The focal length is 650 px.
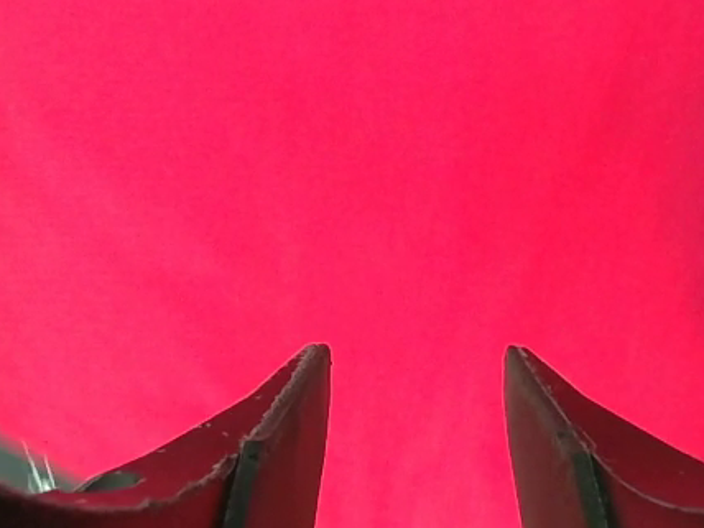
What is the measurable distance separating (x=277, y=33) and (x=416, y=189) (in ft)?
0.275

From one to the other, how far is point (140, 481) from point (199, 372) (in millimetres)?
239

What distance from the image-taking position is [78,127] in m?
0.320

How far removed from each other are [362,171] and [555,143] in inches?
2.94

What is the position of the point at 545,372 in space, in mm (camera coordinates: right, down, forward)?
(37, 21, 121)

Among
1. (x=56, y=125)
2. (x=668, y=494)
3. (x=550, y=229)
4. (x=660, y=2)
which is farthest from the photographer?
(x=56, y=125)

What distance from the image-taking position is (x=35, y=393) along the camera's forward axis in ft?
1.224

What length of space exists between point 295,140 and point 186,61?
6.2cm

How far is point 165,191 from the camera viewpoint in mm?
301

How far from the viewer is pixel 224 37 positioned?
0.886 ft

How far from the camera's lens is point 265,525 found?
0.090 metres

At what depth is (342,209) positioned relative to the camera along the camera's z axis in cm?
25.8

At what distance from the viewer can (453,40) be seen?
0.225 meters

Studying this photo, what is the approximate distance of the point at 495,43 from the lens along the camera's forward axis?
218mm

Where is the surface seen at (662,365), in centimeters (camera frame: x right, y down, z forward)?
(10.5, 3.5, 20.8)

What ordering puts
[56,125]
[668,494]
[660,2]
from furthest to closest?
[56,125] > [660,2] > [668,494]

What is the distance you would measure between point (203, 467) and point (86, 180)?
27.2cm

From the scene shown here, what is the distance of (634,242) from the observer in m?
0.206

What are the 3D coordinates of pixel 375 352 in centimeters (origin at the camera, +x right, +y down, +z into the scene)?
(1.0, 3.6, 26.3)

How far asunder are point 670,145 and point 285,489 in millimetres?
163

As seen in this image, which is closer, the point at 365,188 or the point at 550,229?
the point at 550,229

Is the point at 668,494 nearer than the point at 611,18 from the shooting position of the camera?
Yes

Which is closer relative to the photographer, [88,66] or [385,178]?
[385,178]
